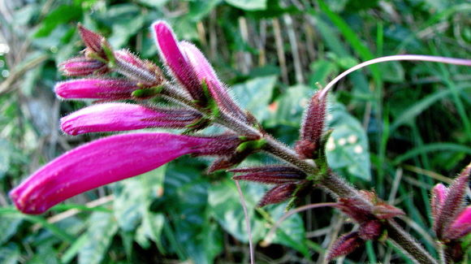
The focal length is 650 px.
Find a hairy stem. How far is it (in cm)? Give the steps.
Pixel: (299, 162)
Edge pixels: (118, 62), (435, 260)
Apparent size = √((435 - 118)² + (260 - 62)²) = 374 px
Real size ≈ 6.1 cm
Depth = focal length · real size / apparent size = 650 · 6.1 / 374 = 10.6 cm
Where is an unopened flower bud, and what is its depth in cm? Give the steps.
Pixel: (176, 60)
Edge pixels: (155, 22), (203, 103)
Apparent size = √((203 - 155)² + (103 - 22)²) = 94 px
Real size ≈ 1.5 cm
Depth = focal length · real size / apparent size = 650 · 1.5 / 94 = 10.4 cm
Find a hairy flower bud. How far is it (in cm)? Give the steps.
Pixel: (126, 119)
Edge pixels: (61, 120), (200, 115)
Apparent size = √((200 - 61)² + (120 - 115)²) = 139 px
Real size ≈ 2.2 cm
Depth = focal length · real size / apparent size = 650 · 2.2 / 139 = 10.3 cm
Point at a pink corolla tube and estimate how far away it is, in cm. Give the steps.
Pixel: (101, 167)
Edge pixels: (11, 196), (216, 138)
Apparent size = √((216 - 11)² + (196 - 138)²) = 213 px
Real size ≈ 3.3 cm
Depth = focal length · real size / apparent size = 650 · 3.3 / 213 = 10.1 cm
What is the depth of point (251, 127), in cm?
10.6
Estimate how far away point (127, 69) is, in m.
0.105
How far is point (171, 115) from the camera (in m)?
0.105
